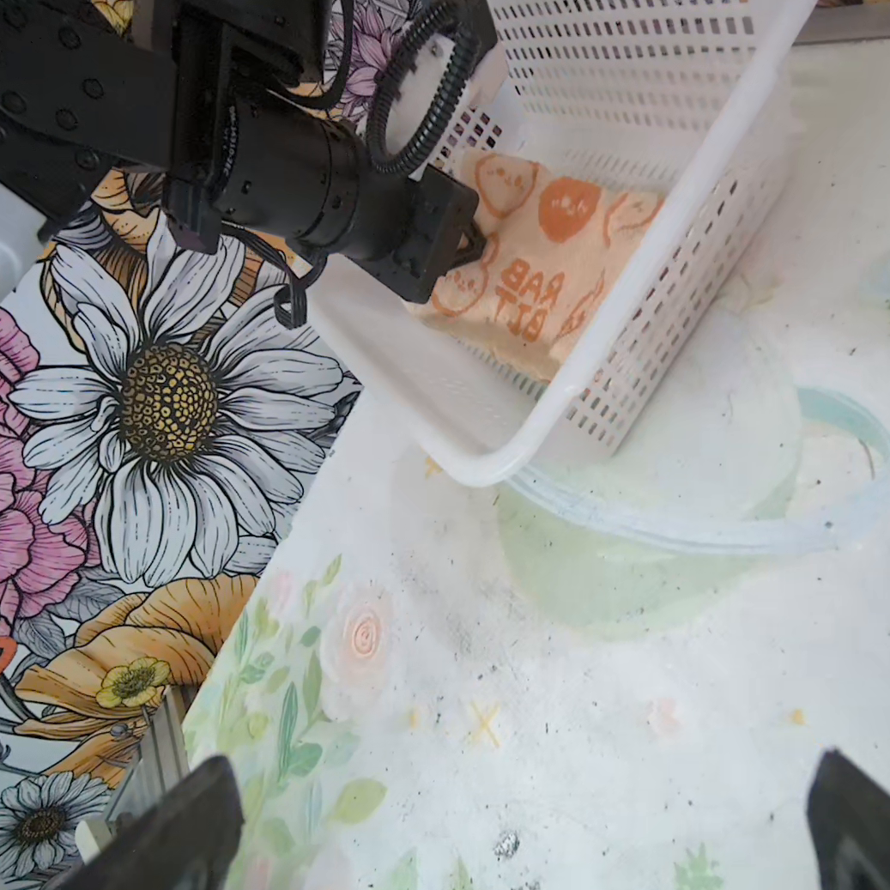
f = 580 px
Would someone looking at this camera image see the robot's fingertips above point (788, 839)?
Yes.
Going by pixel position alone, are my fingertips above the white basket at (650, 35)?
No.
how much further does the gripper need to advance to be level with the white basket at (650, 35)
Around 337mm forward.
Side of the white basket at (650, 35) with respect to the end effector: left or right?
Right for the white basket at (650, 35).
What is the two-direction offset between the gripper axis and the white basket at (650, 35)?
It's 78mm right and 141mm up.
